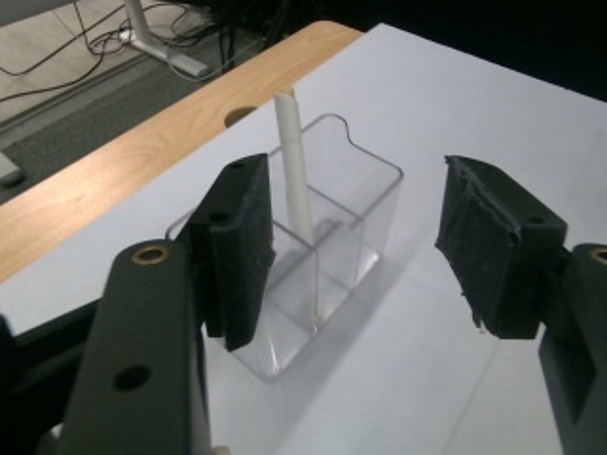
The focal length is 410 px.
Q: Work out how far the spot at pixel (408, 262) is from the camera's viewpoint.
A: 0.300 meters
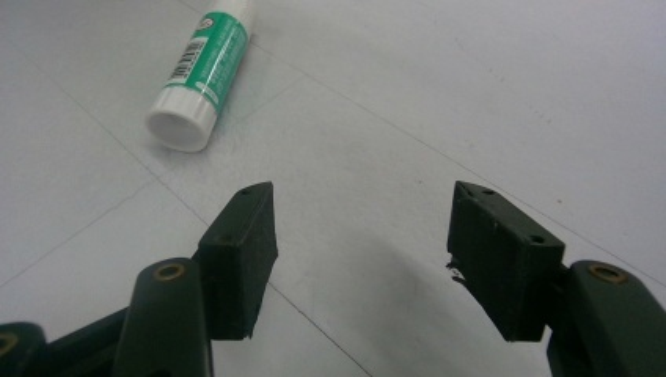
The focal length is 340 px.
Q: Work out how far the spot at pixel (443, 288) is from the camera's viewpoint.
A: 0.123 meters
